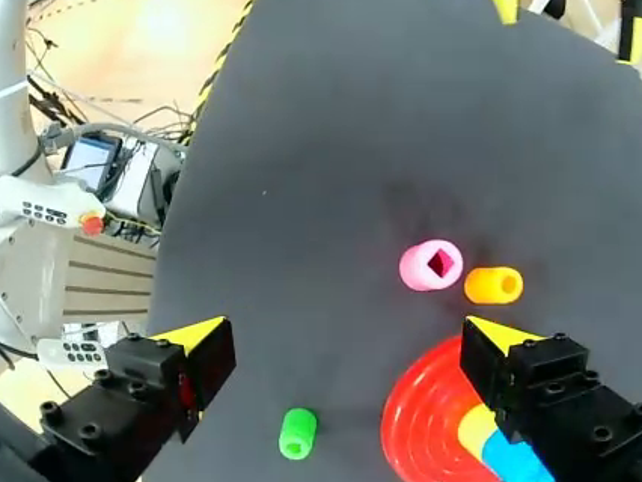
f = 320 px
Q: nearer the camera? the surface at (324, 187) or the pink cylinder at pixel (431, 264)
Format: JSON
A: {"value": "pink cylinder at pixel (431, 264)"}
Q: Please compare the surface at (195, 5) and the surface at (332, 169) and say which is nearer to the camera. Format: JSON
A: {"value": "surface at (332, 169)"}
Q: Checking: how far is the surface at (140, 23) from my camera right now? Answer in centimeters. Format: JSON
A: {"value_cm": 116.7}
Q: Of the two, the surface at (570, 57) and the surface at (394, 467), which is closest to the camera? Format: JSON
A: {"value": "surface at (394, 467)"}
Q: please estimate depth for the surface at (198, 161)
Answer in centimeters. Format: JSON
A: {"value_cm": 29.1}
